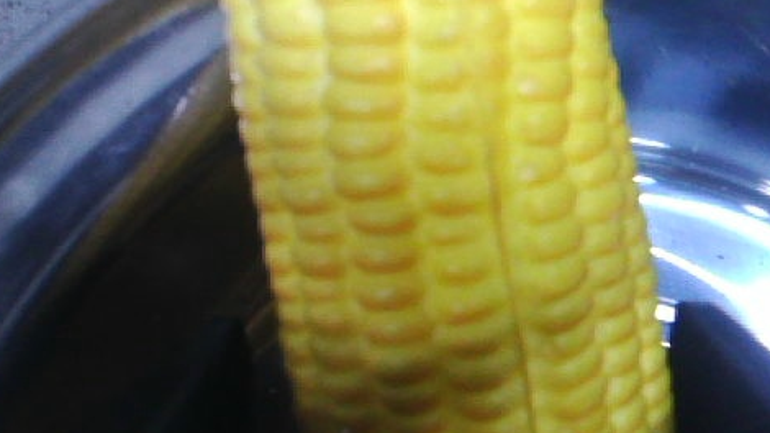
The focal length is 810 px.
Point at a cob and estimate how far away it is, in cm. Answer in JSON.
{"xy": [430, 104], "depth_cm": 7.7}
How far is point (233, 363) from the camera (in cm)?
10.5
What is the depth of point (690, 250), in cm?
17.3
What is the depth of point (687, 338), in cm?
10.2
